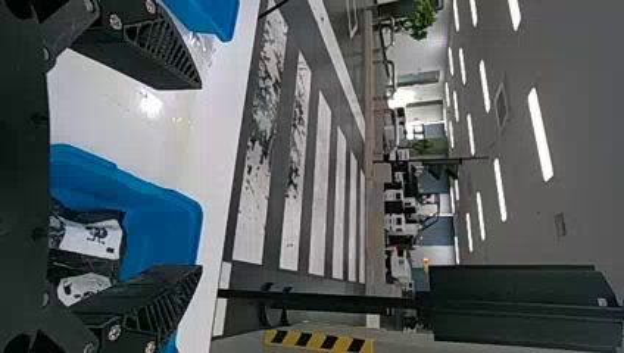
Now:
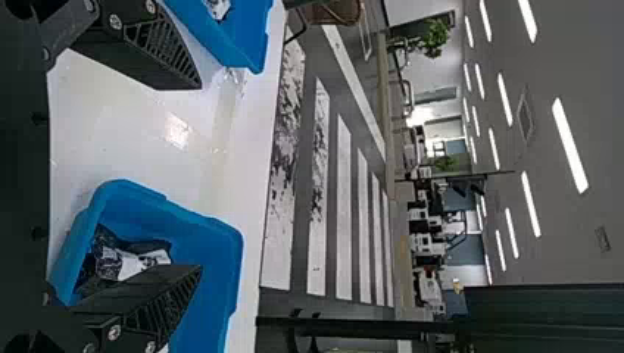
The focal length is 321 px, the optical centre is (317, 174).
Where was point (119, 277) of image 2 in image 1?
[61, 246]
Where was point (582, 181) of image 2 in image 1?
[548, 170]
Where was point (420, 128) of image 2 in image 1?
[401, 110]
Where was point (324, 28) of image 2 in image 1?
[309, 0]
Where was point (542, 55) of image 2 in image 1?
[526, 45]
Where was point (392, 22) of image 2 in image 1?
[380, 1]
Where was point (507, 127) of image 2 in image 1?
[484, 114]
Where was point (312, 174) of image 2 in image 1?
[290, 150]
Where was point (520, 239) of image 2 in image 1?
[488, 222]
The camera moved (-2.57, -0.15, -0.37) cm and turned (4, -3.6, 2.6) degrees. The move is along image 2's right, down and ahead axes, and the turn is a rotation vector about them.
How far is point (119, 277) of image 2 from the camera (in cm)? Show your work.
Same point in image 1: (61, 246)
Lens distortion: small
With the camera's turn undone = (61, 246) rotated by (-4, 3.6, -2.6) degrees = (92, 277)
Shift in x = 92 - 119 = -27 px
Pixels from centre = 92 - 317 = -225 px
Depth = (focal length * move right - pixels from centre * move ahead) / shift = (321 * (-2.57) - (-225) * (-0.37)) / (-27) = (-824.97 - 83.25) / (-27) = -908.22 / (-27) = 33.6 cm
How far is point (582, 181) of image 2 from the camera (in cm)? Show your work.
Same point in image 1: (548, 170)
Lens distortion: small
With the camera's turn undone = (548, 170) rotated by (-4, 3.6, -2.6) degrees = (580, 181)
Shift in x = 580 - 582 = -2 px, too small to triangulate
Estimated depth ≈ 380.4 cm
